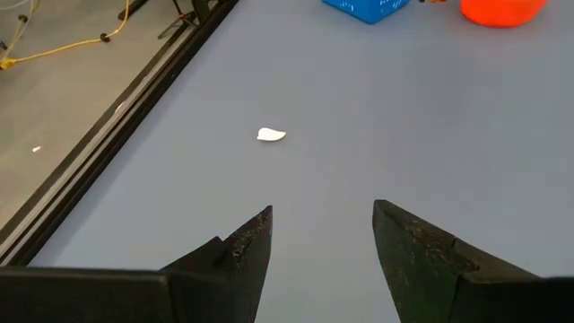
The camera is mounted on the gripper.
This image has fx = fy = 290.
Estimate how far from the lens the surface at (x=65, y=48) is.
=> Roughly 218.1 cm from the viewpoint.
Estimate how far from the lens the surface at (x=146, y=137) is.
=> Roughly 38.2 cm from the viewpoint.
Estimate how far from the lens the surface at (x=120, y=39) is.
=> Roughly 211.5 cm from the viewpoint.
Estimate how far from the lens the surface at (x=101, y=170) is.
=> Roughly 35.4 cm from the viewpoint.
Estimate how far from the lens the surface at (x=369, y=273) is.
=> Roughly 25.1 cm from the viewpoint.
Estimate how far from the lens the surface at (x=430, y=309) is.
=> Roughly 6.8 cm from the viewpoint.
